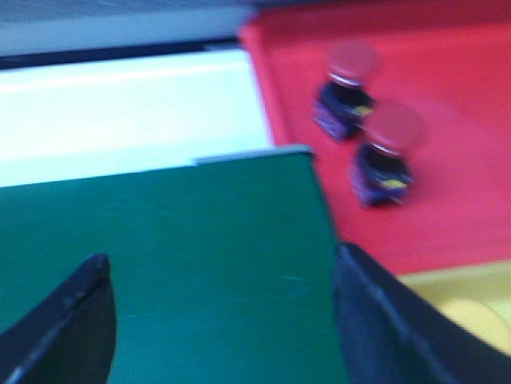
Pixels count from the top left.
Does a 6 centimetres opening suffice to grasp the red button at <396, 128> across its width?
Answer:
Yes.
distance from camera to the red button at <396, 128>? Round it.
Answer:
About 33 centimetres.
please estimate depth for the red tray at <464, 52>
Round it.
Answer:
About 47 centimetres.
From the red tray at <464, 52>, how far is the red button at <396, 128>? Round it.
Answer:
About 20 centimetres.
